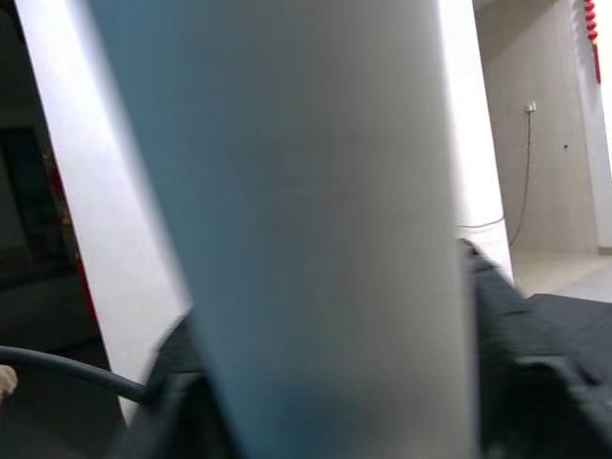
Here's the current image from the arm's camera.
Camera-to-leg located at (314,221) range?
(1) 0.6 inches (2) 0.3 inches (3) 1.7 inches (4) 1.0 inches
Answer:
(3) 1.7 inches
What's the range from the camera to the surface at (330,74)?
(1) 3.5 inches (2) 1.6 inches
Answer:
(2) 1.6 inches
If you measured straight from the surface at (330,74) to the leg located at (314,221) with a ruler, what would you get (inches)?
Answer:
0.6 inches.
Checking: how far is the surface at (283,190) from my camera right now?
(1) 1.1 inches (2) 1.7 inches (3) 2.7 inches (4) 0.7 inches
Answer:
(2) 1.7 inches
